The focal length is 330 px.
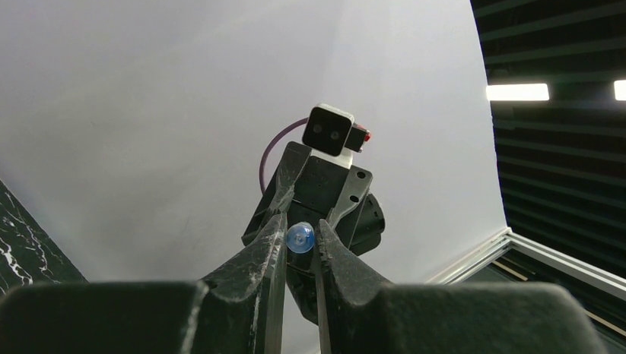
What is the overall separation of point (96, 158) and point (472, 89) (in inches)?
31.73

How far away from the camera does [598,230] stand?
2.433 m

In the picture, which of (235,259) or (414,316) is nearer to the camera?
(414,316)

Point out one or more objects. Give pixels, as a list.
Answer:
- clear test tube (300, 238)

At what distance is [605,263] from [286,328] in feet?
9.360

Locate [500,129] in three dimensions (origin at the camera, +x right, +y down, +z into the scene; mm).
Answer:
(1568, -399, 2787)

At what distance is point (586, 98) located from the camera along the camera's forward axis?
2.101 meters

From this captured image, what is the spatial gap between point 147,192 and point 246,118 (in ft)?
0.771

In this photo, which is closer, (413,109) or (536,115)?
(413,109)

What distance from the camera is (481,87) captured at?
783mm

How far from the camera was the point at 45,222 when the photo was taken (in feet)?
1.823

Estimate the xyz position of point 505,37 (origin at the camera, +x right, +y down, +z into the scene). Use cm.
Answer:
(135.2, -98.2, 233.7)

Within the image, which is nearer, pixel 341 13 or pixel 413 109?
pixel 341 13

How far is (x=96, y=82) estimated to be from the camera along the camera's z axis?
54.5cm

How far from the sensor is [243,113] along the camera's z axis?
0.633m

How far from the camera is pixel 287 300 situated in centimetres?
76.8

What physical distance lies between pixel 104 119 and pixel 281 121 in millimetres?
317

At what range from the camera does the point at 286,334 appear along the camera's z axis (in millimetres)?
796
